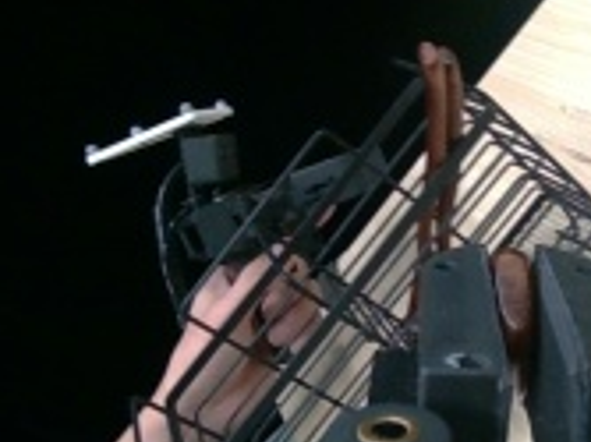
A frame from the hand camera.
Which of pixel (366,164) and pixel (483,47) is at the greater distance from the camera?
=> pixel (483,47)
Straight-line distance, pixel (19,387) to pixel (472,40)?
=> 89.9 centimetres
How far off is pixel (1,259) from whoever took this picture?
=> 120.2 centimetres
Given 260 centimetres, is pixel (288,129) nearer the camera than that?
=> yep
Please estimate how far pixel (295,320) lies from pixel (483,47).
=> 80.9 centimetres
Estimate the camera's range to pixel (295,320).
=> 47.9 centimetres
